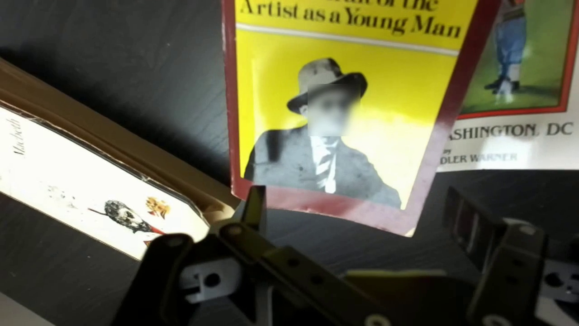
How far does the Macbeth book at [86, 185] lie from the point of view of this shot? 21.9 cm
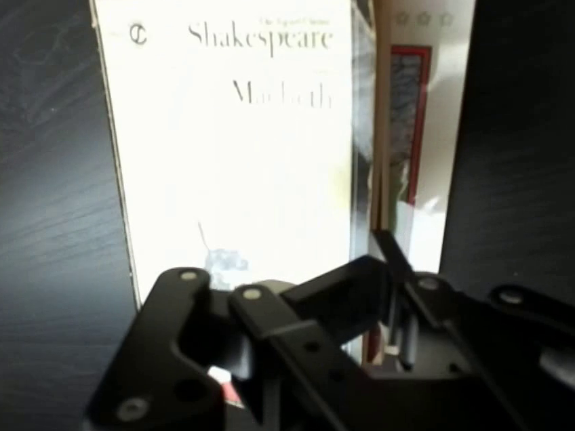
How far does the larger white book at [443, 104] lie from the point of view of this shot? 19.6 cm
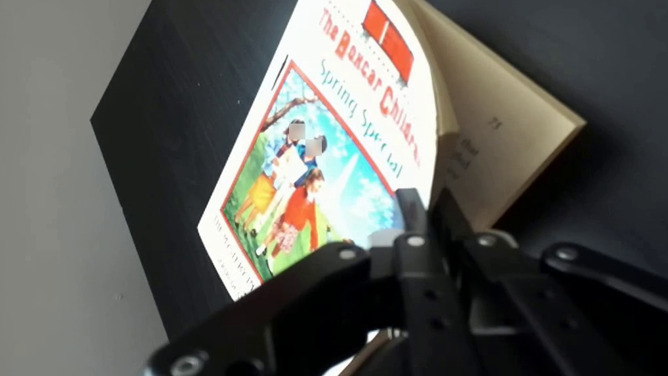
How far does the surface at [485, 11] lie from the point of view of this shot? 23.3 cm
